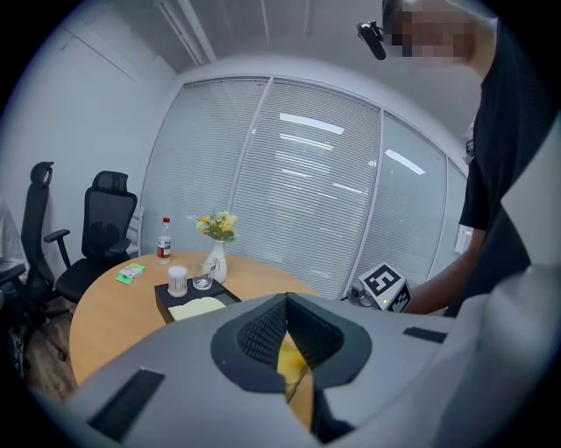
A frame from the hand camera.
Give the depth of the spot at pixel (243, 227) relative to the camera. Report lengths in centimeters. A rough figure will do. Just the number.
100

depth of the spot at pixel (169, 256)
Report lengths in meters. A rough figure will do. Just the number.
0.54

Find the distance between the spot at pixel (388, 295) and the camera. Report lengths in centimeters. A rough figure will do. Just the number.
16

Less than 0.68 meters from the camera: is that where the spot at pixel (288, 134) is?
no

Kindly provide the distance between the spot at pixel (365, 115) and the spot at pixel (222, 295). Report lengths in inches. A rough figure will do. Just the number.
65

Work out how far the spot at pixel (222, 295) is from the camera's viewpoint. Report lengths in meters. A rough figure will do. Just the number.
0.39

